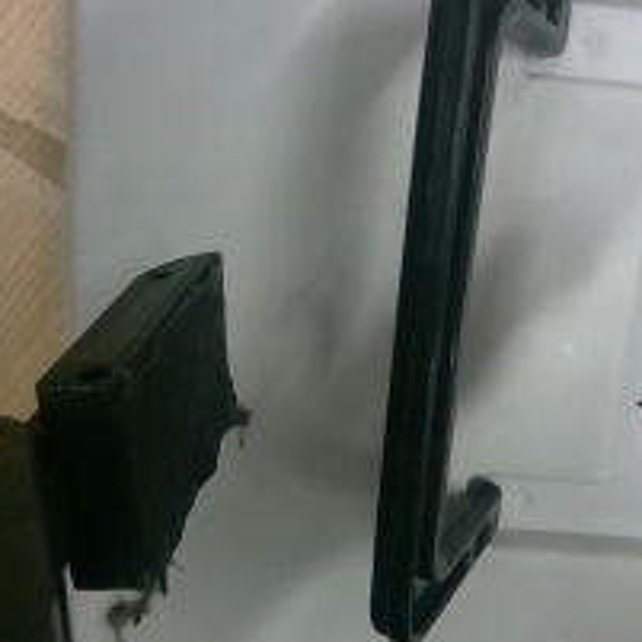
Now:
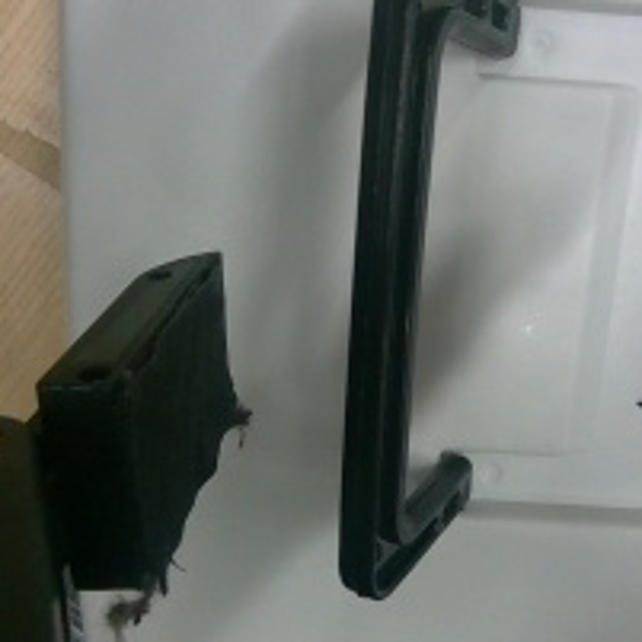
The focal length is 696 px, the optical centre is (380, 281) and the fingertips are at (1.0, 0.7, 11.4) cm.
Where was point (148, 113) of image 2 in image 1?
[163, 104]
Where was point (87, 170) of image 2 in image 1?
[93, 166]
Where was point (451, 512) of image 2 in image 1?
[482, 543]
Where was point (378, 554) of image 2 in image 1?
[413, 592]
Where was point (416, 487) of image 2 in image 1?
[446, 517]
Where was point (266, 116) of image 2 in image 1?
[293, 110]
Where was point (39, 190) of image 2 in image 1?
[40, 185]
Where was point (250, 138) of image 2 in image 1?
[274, 133]
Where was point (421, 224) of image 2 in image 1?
[473, 228]
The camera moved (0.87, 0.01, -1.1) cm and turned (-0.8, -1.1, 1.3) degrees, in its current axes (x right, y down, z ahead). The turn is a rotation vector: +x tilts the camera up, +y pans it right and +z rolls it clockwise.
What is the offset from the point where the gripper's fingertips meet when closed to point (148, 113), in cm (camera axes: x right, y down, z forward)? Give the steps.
Match in image 1: (163, 104)
Lens distortion: small
With the camera's turn undone = (163, 104) rotated by (0.8, 1.1, -1.3) degrees = (173, 99)
Shift in x = 173 − 148 = 25 px
Pixels from centre = 173 − 380 = -207 px
Depth = (focal length × move right − pixels from centre × move ahead) ÷ shift = (696 × 0.87 − (-207) × (-1.1)) ÷ 25 = (605.52 − 227.7) ÷ 25 = 377.82 ÷ 25 = 15.1 cm
Right of the camera = (x − centre x) × depth ÷ focal length = (148 − 380) × 15.1 ÷ 696 = -5.0 cm
Down from the camera = (y − centre y) × depth ÷ focal length = (113 − 281) × 15.1 ÷ 696 = -3.6 cm
Offset = (right, down, depth) − fingertips = (-5.0, -3.6, 15.1) − (1.0, 0.7, 11.4) = (-6.0, -4.3, 3.7) cm
Between the fingers? no
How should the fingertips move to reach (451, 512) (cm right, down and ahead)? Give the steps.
Match in image 1: (482, 543)
Lens distortion: small
With the camera's turn undone = (482, 543) rotated by (0.8, 1.1, -1.3) degrees = (501, 530)
Shift in x = 501 − 451 = 50 px
Pixels from centre = 501 − 380 = 121 px
Depth = (focal length × move right − pixels from centre × move ahead) ÷ shift = (696 × 0.87 − 121 × (-1.1)) ÷ 50 = (605.52 − (-133.1)) ÷ 50 = 738.62 ÷ 50 = 14.8 cm
Right of the camera = (x − centre x) × depth ÷ focal length = (451 − 380) × 14.8 ÷ 696 = 1.5 cm
Down from the camera = (y − centre y) × depth ÷ focal length = (512 − 281) × 14.8 ÷ 696 = 4.9 cm
Offset = (right, down, depth) − fingertips = (1.5, 4.9, 14.8) − (1.0, 0.7, 11.4) = (0.5, 4.2, 3.4) cm
Between the fingers? no
